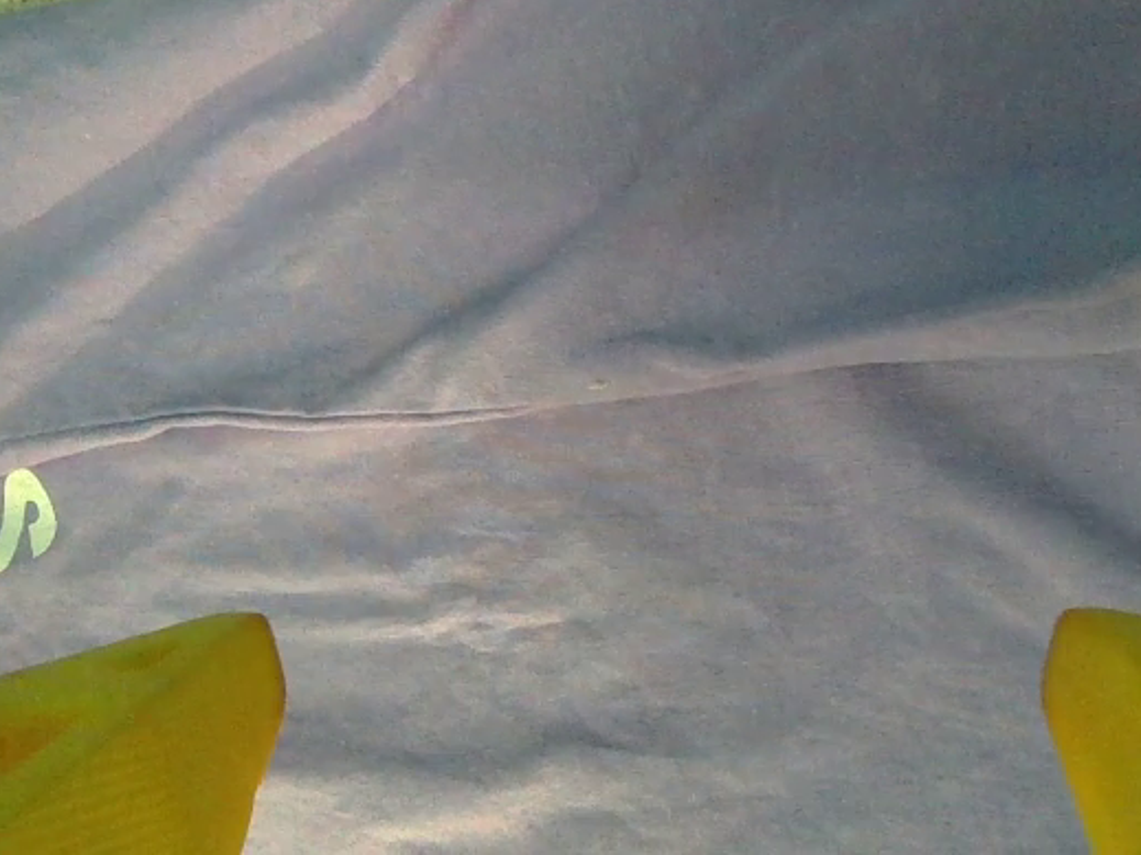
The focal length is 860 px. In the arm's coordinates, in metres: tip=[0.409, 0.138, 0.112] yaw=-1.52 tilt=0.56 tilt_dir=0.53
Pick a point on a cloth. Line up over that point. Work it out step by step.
Cloth: pixel (680, 293)
Spot straight below the gripper: (783, 508)
Gap right in the picture: about -0.022 m
Gap up in the picture: about 0.048 m
Picture right, in the arm's axes = (cos(yaw), sin(yaw)) = (cos(-1.52), sin(-1.52)) = (0.051, -0.999)
Picture up, in the arm's axes = (-sin(yaw), cos(yaw)) = (0.999, 0.051)
Move = gap right * picture right + gap up * picture up = -0.022 * (0.051, -0.999) + 0.048 * (0.999, 0.051) = (0.047, 0.024) m
New position = tip + move = (0.409, 0.138) + (0.047, 0.024) = (0.456, 0.162) m
Length of the move = sqrt(0.047^2 + 0.024^2) = 0.053 m
Already lined up (within 0.02 m)? 0.053 >= 0.02, so no
